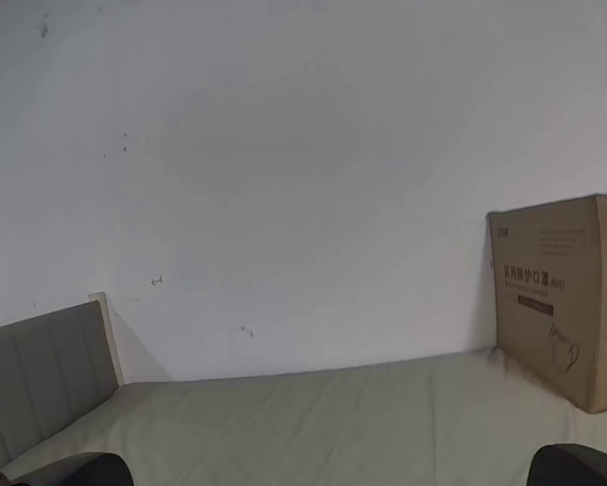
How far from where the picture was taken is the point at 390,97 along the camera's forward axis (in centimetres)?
119.1

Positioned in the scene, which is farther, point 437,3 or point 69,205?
point 69,205

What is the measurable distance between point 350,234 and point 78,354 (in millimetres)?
1047

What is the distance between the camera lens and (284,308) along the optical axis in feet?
4.002

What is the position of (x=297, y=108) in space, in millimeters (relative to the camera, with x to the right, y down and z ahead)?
(-25, -487, 1222)

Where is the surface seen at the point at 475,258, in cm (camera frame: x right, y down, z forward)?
(61.7, 4.3, 116.2)

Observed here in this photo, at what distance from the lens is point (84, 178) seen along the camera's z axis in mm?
1304

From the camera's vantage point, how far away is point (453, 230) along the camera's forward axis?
3.840 feet

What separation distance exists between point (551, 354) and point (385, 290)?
23.34 inches

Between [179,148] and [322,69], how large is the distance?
60.1cm

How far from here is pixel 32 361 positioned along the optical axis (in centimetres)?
81.2

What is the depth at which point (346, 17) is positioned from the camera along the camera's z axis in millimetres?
1205

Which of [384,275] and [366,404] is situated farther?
[384,275]

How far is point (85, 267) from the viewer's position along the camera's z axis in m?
1.299

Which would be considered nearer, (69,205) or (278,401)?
(278,401)

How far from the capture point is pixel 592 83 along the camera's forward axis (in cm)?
107.7

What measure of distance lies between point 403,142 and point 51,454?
57.62 inches

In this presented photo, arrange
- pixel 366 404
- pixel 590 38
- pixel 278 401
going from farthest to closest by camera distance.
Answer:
pixel 590 38 → pixel 278 401 → pixel 366 404

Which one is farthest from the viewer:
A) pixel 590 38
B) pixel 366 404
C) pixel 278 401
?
pixel 590 38

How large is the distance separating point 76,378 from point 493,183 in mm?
1622

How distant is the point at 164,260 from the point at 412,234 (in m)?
0.912

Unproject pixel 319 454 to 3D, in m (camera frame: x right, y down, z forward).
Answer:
(0.029, 0.435, 0.637)

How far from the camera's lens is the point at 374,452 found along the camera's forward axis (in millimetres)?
615
